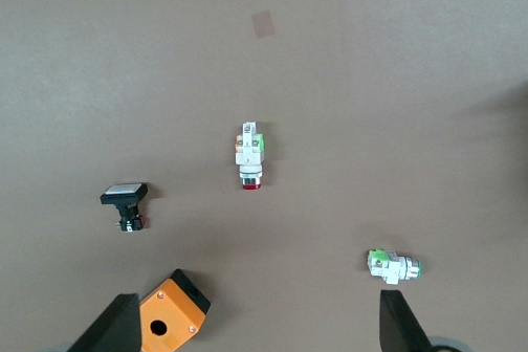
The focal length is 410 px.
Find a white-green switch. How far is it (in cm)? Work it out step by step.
Pixel: (395, 265)
Edge pixels: (368, 265), (420, 271)
Span in the image = √((420 - 368)² + (271 - 265)²) = 52 px
True span ≈ 6.6 cm
Distance = focal length × true span / span in the image = 410 × 6.6 / 52 = 52.0 cm
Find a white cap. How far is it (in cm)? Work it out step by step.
Pixel: (125, 204)
Edge pixels: (124, 183), (124, 231)
Span in the image = 231 - 183 = 48 px
True span ≈ 6.2 cm
Distance = focal length × true span / span in the image = 410 × 6.2 / 48 = 53.0 cm
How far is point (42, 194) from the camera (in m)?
0.555
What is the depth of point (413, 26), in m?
0.490
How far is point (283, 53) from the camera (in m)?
0.505
